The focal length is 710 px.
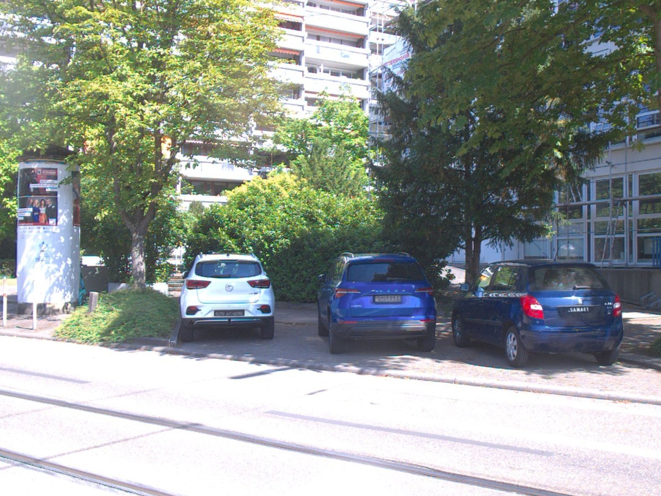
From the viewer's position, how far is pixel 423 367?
10.2 meters

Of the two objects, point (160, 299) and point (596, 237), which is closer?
point (160, 299)

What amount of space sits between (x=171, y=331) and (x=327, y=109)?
40108mm

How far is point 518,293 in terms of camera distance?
1015 cm

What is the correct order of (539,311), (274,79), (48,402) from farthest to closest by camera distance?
(274,79) → (539,311) → (48,402)

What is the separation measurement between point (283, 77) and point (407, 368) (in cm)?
866

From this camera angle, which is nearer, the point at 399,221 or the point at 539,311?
the point at 539,311

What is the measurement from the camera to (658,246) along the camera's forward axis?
2202cm

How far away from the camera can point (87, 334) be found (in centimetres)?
1405

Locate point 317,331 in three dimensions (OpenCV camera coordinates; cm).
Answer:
(-27, 166, 1480)

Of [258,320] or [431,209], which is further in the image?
[431,209]

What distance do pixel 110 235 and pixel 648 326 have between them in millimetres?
17867

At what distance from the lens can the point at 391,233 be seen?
19.5 metres

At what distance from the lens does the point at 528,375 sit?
9.29 meters

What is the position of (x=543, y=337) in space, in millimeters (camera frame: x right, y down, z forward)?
(2930, 1179, 9628)

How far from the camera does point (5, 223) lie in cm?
4022

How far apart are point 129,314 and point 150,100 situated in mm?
5916

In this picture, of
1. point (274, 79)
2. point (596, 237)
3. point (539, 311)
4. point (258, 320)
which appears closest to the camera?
point (539, 311)

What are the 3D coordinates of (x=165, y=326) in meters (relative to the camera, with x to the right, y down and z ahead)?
(-3.24, 1.47, 14.22)

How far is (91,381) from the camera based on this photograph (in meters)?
8.95

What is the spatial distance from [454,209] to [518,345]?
22.9ft

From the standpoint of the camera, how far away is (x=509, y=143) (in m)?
13.8

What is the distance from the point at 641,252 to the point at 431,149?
1085 centimetres
